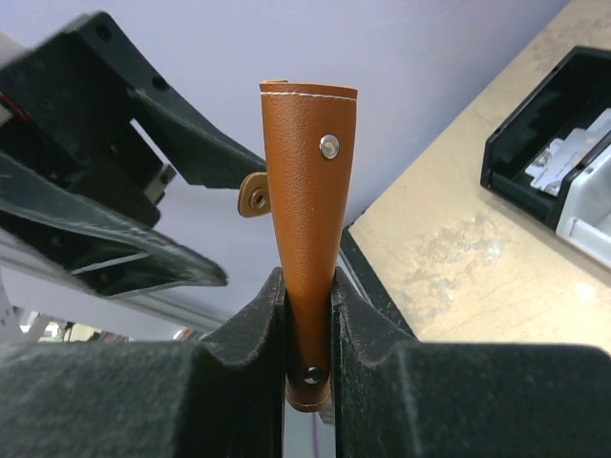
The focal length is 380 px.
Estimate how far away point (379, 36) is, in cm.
55.1
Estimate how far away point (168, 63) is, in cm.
49.3
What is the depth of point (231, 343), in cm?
7.7
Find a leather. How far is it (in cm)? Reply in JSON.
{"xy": [308, 183], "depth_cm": 10.4}
